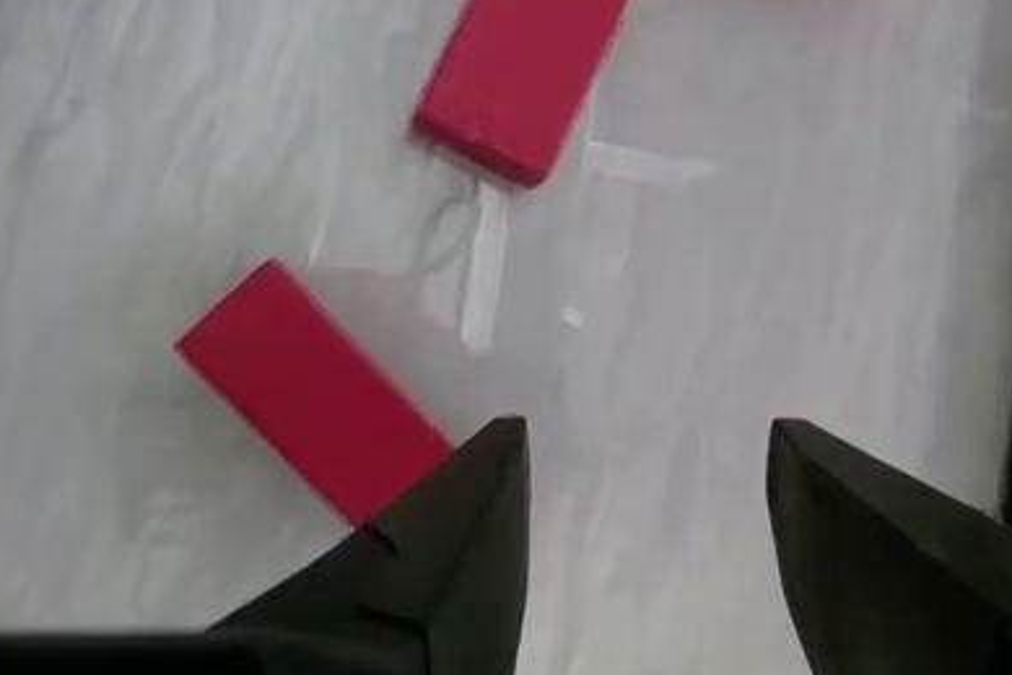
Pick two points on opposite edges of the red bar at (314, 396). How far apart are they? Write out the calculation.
Real span: about 2.4 cm
Opposite edges: (269, 442), (361, 350)
Span in pixels = sqrt((361 - 269)^2 + (442 - 350)^2) = 130 px
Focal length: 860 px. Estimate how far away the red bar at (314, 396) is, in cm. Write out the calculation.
Depth = focal length * real span / span in pixels = 860 * 2.4 / 130 = 15.9 cm
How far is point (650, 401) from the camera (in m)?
0.20
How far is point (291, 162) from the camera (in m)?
0.18
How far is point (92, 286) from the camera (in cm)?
16.8
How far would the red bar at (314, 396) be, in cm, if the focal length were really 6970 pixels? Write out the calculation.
Depth = focal length * real span / span in pixels = 6970 * 2.4 / 130 = 128.7 cm
